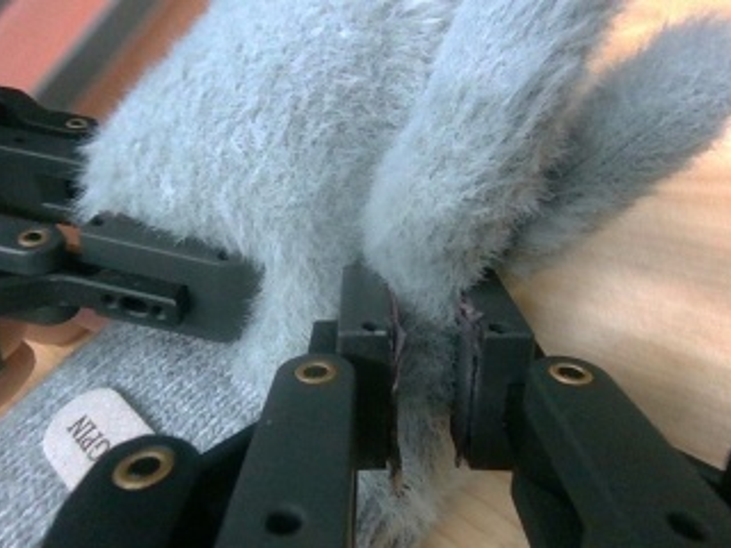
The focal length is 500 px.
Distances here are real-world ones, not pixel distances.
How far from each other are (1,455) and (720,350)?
0.704 ft

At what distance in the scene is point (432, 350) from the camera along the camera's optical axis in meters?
0.09

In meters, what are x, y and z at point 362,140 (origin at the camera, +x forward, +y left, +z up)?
(0.090, 0.001, 0.024)

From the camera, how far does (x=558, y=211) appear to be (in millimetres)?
95

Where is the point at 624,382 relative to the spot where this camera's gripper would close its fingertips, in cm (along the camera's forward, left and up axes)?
(3.0, -6.6, -2.5)

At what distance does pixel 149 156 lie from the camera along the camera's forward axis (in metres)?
0.12

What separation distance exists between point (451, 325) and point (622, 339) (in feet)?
0.27

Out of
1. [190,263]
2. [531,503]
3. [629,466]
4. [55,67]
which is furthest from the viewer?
[55,67]

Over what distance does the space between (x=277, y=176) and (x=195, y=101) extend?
2.3cm

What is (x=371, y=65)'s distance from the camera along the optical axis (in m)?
0.09

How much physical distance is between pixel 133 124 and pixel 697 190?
16.9cm

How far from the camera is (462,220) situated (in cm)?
8.2

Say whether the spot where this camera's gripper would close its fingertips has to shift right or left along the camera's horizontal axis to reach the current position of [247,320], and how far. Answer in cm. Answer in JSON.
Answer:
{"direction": "left", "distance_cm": 3.7}

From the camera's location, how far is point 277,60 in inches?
3.54

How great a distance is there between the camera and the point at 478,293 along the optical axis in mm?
88

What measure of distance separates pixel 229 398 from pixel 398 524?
0.07 meters

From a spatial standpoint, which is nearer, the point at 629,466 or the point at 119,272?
the point at 629,466

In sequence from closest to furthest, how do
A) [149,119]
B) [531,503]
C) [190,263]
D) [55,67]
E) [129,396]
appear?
1. [531,503]
2. [190,263]
3. [149,119]
4. [129,396]
5. [55,67]

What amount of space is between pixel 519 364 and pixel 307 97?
0.191 ft

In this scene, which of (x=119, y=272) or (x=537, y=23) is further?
(x=119, y=272)

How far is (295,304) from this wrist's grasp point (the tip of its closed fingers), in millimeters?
25

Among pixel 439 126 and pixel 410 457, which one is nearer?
pixel 439 126

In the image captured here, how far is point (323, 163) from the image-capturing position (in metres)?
0.10

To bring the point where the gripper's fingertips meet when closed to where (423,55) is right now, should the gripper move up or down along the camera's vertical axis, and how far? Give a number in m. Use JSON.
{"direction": "up", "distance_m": 0.045}

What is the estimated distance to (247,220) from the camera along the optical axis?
111 mm

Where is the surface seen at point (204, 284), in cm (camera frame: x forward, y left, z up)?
(9.4, 3.0, -0.2)

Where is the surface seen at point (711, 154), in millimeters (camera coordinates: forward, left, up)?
(163, -115, 40)
